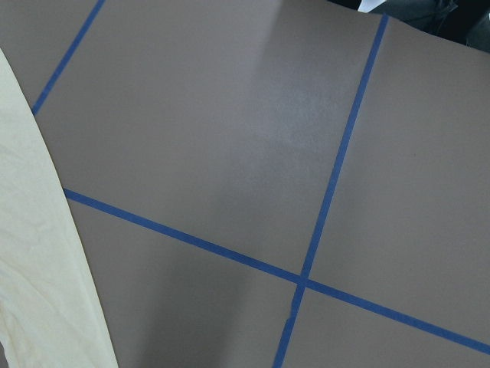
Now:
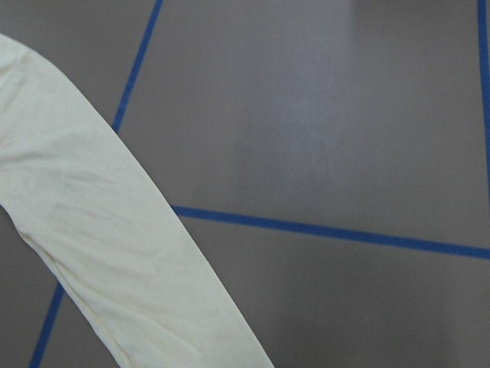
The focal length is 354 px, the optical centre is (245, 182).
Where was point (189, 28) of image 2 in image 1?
[121, 34]
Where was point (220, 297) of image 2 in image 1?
[82, 270]
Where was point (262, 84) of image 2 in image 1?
[168, 101]
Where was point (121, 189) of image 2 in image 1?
[26, 166]
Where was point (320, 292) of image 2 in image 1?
[162, 282]
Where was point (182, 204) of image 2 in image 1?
[74, 189]
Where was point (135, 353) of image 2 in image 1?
[4, 301]
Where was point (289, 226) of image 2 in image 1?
[154, 226]
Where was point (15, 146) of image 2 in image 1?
out of view
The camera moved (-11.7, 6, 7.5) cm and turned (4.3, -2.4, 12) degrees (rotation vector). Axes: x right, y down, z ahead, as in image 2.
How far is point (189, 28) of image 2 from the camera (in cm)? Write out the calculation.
In image 1: (121, 34)
Lens distortion: small
Corrected for the turn = (121, 34) rotated by (-4.3, 2.4, -12) degrees = (116, 92)
Disparity in x = 116 - 189 = -73 px
Pixels from centre = 116 - 245 = -129 px
Depth = (focal length * move right - pixels from centre * move ahead) / disparity = (354 * (-11.7) - (-129) * 7.5) / (-73) = (-4141.8 - (-967.5)) / (-73) = -3174.3 / (-73) = 43.5 cm
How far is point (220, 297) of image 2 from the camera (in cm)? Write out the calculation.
In image 1: (82, 270)
Lens distortion: small
Corrected for the turn = (82, 270) rotated by (-4.3, 2.4, -12) degrees = (120, 328)
Disparity in x = 120 - 220 = -100 px
Pixels from centre = 120 - 245 = -125 px
Depth = (focal length * move right - pixels from centre * move ahead) / disparity = (354 * (-11.7) - (-125) * 7.5) / (-100) = (-4141.8 - (-937.5)) / (-100) = -3204.3 / (-100) = 32.0 cm
